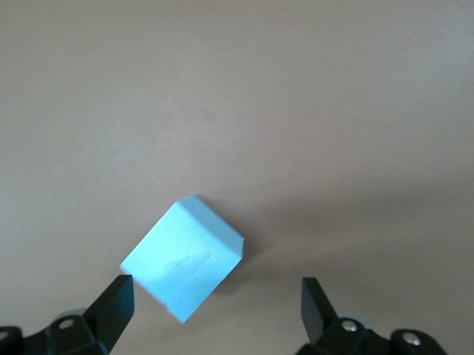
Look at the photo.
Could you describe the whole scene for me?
A light blue block sits on a plain greyish-beige surface, casting a soft shadow to its right. Two black gripper fingers with visible screws reach in from the bottom corners of the view.

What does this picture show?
It shows a light blue block on a plain surface, seen from above a gripper whose two black fingers are at the bottom of the view.

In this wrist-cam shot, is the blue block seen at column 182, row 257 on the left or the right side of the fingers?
left

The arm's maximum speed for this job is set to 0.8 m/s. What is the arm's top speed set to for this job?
The arm's top speed is set to 0.8 m/s.

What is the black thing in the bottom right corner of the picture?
It is one of the gripper's black fingers, with metal screws in it.

